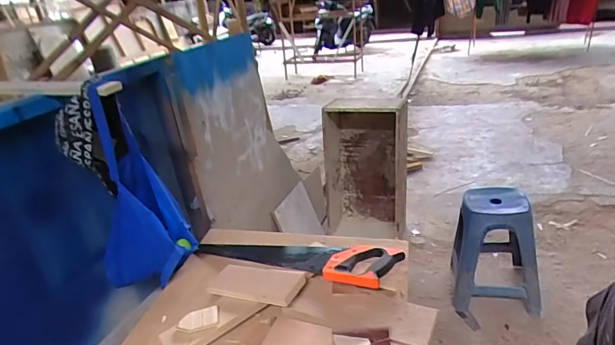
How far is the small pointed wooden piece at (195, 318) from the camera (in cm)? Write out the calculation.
Opposite edges: (176, 326), (218, 314)
Real span ≈ 8.3 cm
Span in the image = √((218 - 176)² + (326 - 314)²) = 44 px
Focal length ≈ 420 px
Depth = focal length · real span / span in the image = 420 · 8.3 / 44 = 79.2 cm
